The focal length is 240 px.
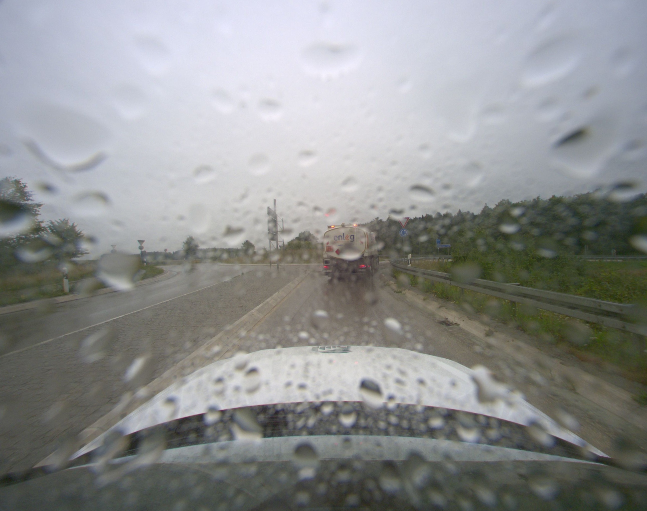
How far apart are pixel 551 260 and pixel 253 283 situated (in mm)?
16470

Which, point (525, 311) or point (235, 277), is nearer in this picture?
point (525, 311)

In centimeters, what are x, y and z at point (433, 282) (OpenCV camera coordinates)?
(417, 109, 952)

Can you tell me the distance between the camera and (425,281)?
9.47 m

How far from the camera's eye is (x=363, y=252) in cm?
1267

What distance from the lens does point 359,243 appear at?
12798mm

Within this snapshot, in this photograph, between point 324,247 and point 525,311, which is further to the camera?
point 324,247

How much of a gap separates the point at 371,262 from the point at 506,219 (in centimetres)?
1944

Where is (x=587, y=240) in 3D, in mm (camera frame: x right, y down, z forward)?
(50267, -2599, 46936)

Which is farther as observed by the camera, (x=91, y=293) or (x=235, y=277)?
(x=235, y=277)

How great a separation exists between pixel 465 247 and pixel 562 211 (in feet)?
161

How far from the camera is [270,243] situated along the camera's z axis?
1597cm

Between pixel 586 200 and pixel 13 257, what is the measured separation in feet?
259

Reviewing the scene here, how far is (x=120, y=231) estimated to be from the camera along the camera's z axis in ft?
117

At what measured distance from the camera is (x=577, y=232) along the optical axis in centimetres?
4604

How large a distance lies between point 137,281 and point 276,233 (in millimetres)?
8836

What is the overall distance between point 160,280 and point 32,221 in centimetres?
840

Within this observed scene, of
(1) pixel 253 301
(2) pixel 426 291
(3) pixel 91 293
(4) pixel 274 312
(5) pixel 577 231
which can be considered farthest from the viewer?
(5) pixel 577 231

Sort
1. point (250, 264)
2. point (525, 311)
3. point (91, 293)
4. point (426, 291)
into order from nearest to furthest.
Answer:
point (525, 311), point (426, 291), point (91, 293), point (250, 264)

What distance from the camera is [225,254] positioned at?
59159 millimetres

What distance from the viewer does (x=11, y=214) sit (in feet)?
46.6

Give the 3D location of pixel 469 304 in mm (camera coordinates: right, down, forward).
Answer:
(3425, 1196, 5849)

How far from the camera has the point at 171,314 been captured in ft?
18.6
